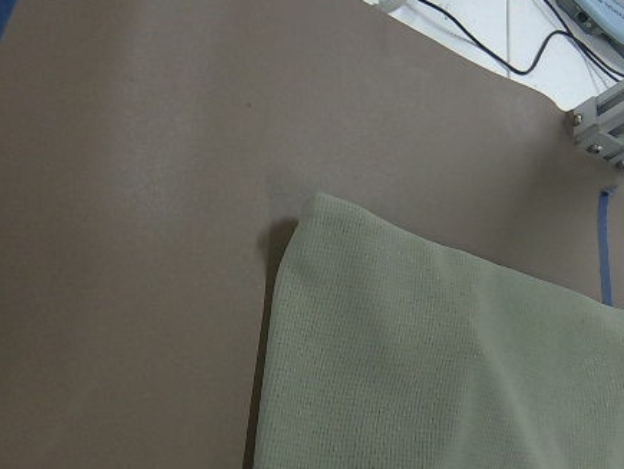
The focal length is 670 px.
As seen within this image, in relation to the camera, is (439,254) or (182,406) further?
(439,254)

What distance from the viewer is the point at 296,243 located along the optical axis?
33.6cm

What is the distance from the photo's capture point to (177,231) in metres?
0.314

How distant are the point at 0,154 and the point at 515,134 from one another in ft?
1.068

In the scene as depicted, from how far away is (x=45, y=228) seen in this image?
28.7 cm

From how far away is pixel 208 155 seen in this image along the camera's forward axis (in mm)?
339

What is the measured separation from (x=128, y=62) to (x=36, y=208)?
0.298 feet

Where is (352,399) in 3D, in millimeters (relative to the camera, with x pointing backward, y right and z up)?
(-321, 19, -81)

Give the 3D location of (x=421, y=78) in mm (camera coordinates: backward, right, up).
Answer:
(-438, 71, 102)

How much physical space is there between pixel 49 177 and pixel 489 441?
25.5cm

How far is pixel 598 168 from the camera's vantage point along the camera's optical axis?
0.496 metres

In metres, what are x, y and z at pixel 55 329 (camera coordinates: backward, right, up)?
(-0.273, -0.102, -0.038)

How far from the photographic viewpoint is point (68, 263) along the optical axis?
0.937ft

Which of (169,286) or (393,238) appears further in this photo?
(393,238)

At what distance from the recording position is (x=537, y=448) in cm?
36.6

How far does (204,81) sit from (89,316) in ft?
0.455

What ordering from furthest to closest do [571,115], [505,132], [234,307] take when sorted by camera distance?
[571,115] → [505,132] → [234,307]

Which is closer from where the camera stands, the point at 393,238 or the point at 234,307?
the point at 234,307

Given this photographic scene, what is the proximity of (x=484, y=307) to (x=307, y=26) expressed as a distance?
197mm

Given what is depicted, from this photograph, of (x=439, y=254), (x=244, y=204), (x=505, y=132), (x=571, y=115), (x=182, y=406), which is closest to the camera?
(x=182, y=406)

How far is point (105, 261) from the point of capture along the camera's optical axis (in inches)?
11.55

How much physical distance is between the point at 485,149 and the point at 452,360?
0.155 meters

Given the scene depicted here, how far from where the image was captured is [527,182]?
451mm
